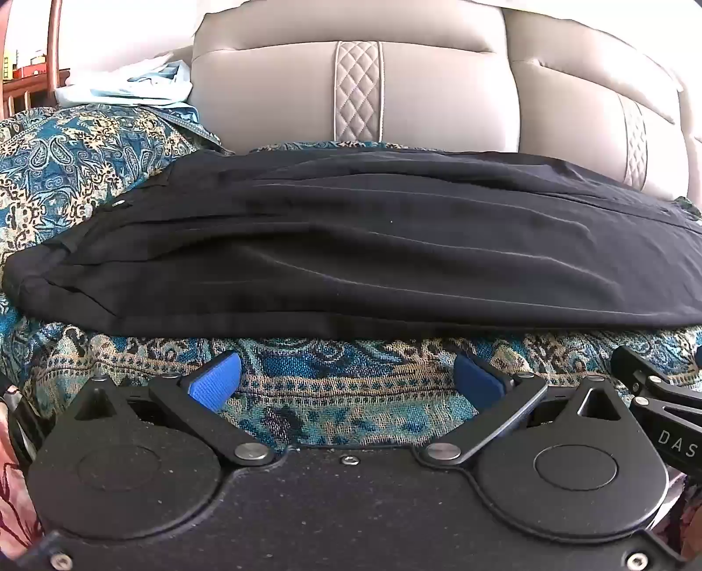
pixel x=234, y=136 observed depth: 566 millimetres
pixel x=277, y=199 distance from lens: 237 millimetres
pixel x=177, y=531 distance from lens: 35 millimetres
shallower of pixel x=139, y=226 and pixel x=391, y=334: pixel x=391, y=334
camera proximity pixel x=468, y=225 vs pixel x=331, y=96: pixel x=468, y=225
